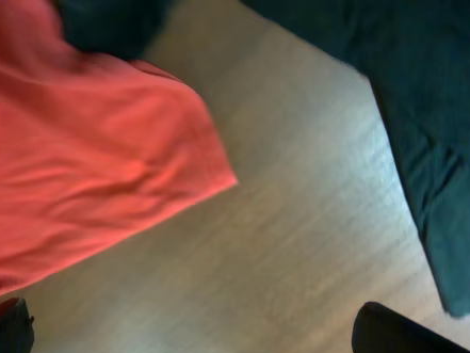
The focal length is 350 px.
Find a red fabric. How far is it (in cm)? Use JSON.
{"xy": [37, 147], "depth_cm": 26.0}
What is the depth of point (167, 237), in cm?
29.1
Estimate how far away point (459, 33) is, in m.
0.223
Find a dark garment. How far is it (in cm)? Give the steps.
Pixel: (111, 27)
Edge pixels: (63, 29), (159, 29)
Size in pixels = 159 − 63 = 96 px
True size ≈ 6.3 cm
Depth = focal length × true size / size in pixels = 350 × 6.3 / 96 = 23.0 cm
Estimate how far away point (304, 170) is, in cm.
26.8
